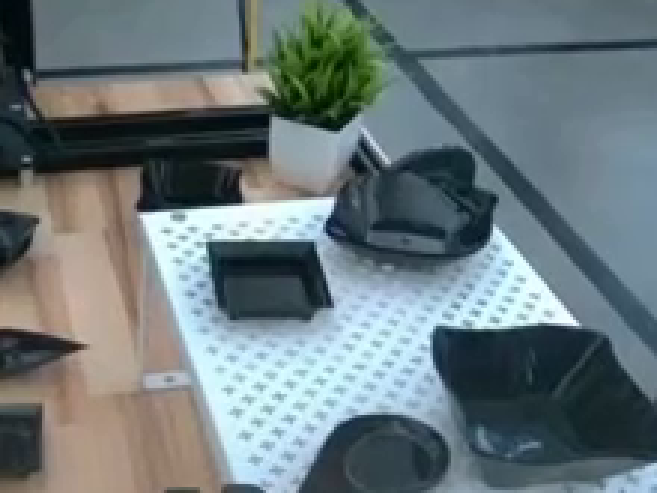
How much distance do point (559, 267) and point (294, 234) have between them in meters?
2.007

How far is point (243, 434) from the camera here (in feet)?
1.489

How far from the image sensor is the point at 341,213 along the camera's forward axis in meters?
0.583

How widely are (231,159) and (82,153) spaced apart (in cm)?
14.1

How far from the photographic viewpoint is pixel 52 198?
84.9cm

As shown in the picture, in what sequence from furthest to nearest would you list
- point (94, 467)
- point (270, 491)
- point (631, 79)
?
point (631, 79) > point (94, 467) > point (270, 491)

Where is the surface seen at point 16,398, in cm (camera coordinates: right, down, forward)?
(-21.3, 10.3, 63.5)

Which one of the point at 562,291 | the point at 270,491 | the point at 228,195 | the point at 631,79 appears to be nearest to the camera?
the point at 270,491

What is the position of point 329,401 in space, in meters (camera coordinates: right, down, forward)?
(0.000, 0.076, 0.481)

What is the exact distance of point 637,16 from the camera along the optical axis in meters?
3.924

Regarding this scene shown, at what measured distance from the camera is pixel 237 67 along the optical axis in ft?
9.946

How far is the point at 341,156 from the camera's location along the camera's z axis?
89.4 centimetres

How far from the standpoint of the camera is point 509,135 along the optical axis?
305.6 centimetres

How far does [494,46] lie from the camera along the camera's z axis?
3565mm

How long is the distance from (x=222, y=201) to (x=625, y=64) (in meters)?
2.981

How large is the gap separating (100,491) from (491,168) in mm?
2388

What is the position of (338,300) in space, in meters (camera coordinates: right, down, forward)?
(0.004, 0.030, 0.548)

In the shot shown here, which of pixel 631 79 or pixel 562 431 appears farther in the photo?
pixel 631 79

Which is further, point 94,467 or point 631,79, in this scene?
point 631,79

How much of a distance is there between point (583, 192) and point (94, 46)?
1506mm

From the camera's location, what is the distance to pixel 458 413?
46.1 centimetres

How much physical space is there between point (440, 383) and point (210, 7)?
3069 millimetres

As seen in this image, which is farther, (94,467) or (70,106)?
(70,106)
